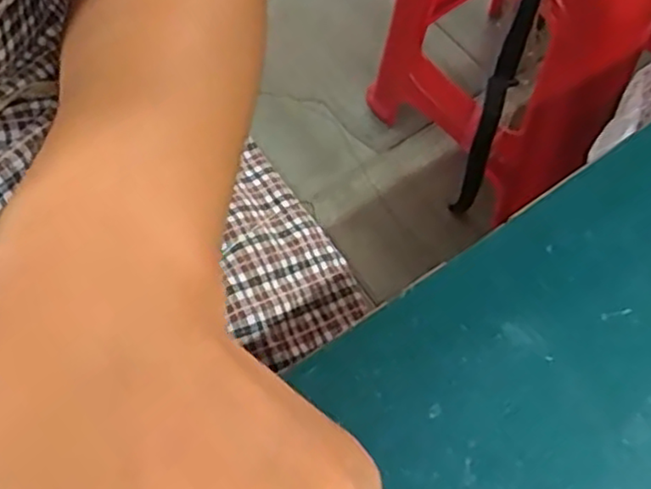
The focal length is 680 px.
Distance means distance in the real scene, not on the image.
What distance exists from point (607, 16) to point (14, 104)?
0.53 meters

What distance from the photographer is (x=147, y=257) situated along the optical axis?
149mm

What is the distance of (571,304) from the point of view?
0.22 meters

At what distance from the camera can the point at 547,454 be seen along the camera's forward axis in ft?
0.66

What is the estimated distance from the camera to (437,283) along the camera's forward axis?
224 mm

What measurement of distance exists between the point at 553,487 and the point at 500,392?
0.03m

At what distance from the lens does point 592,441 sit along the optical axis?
0.666 ft

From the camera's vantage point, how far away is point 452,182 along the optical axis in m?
1.02

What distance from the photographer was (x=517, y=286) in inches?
8.70

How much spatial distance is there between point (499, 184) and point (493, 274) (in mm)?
726

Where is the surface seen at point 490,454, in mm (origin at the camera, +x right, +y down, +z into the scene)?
(46, 58, 203)

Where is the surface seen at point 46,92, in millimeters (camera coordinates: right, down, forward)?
(-124, -69, 291)

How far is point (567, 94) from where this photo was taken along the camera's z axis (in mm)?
728

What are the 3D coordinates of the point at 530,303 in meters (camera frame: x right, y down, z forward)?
(0.064, 0.017, 0.218)

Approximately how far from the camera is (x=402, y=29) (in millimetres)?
914
